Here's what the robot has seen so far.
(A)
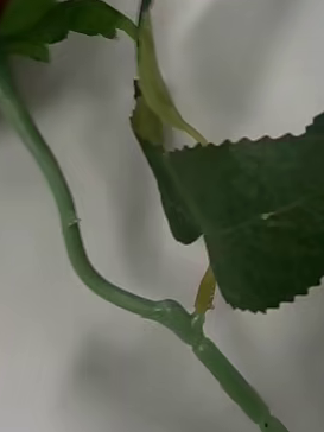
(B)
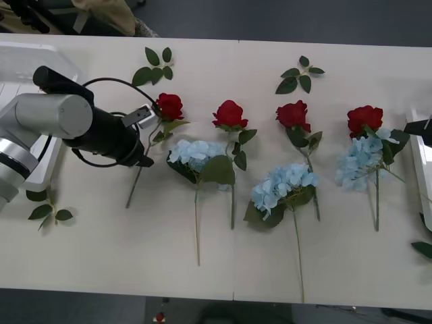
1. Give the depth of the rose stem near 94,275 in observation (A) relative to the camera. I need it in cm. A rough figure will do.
14
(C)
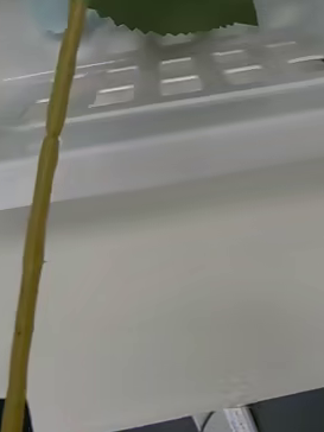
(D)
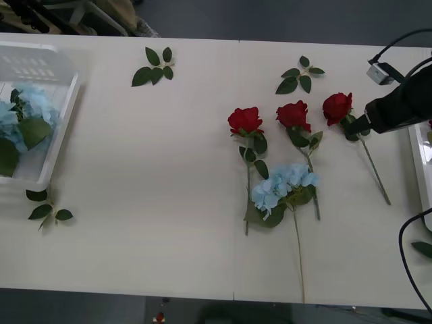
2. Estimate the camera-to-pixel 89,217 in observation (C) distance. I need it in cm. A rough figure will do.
27
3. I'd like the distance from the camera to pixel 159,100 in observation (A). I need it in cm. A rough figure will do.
15
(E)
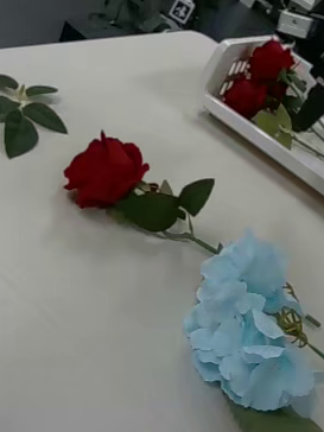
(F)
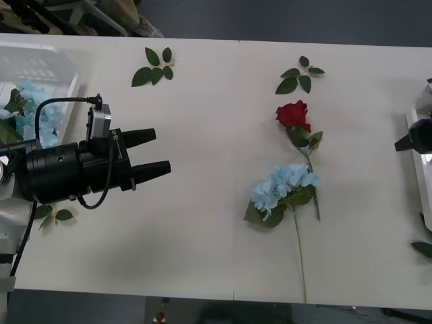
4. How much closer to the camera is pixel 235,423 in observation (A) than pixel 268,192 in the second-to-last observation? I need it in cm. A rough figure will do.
51
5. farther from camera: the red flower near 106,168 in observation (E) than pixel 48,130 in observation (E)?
no
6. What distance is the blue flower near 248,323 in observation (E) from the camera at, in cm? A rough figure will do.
36
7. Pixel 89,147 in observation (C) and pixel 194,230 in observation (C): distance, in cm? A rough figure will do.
15
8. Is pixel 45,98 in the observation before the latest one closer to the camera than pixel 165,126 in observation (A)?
no
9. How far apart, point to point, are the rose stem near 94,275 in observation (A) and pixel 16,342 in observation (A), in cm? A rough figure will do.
3
